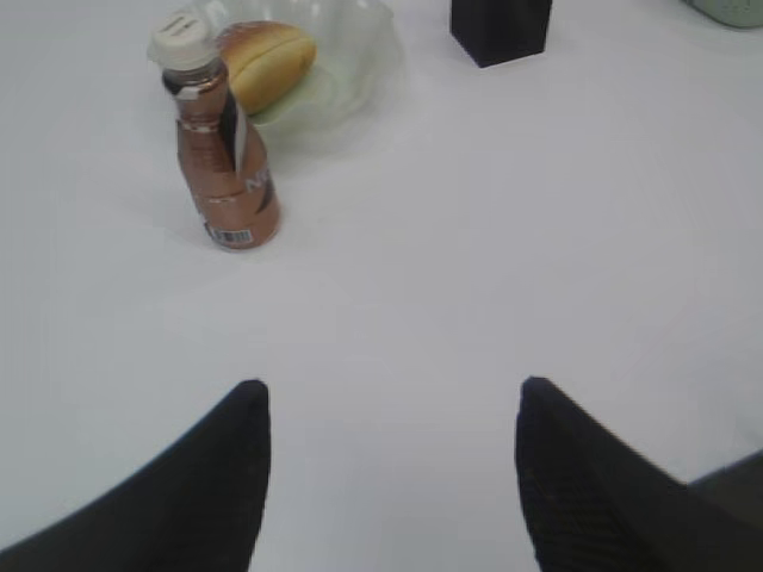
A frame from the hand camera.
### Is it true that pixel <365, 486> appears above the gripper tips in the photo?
No.

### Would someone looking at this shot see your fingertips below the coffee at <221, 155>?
Yes.

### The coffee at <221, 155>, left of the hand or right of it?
Pretty sure it's left.

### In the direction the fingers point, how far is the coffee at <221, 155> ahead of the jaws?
About 261 millimeters.

